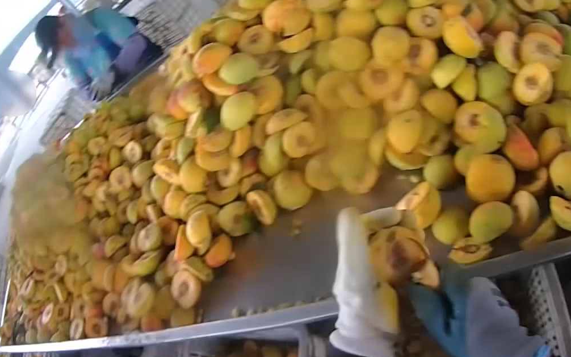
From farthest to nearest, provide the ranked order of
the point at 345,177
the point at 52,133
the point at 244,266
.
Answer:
the point at 52,133, the point at 244,266, the point at 345,177

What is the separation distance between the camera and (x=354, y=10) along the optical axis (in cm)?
46.3

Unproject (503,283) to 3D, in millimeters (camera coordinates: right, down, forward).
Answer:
(495, 226, 653)

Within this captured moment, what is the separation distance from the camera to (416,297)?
0.296 meters

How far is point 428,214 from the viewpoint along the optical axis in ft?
1.334

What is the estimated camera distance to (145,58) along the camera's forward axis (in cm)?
161.6

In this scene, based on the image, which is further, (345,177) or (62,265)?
(62,265)

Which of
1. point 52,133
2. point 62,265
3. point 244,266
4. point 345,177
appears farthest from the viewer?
point 52,133

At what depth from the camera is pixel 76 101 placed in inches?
73.22

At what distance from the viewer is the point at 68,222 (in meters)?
0.832

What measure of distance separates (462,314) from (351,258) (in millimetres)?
113

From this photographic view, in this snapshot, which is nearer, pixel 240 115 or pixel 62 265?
pixel 240 115

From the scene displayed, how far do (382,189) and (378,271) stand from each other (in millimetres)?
242

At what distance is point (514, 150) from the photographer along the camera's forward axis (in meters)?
0.370

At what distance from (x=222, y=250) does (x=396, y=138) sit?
336mm

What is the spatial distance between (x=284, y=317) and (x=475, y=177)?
305 mm

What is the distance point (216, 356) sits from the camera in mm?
796

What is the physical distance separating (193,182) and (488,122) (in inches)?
18.96

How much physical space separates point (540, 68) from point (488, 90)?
3.33 inches

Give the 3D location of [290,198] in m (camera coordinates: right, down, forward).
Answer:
(0.008, 0.033, 0.575)

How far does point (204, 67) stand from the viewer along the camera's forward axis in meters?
0.534

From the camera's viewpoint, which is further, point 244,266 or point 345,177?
point 244,266

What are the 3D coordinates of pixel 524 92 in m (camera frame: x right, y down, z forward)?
(0.313, -0.131, 0.380)
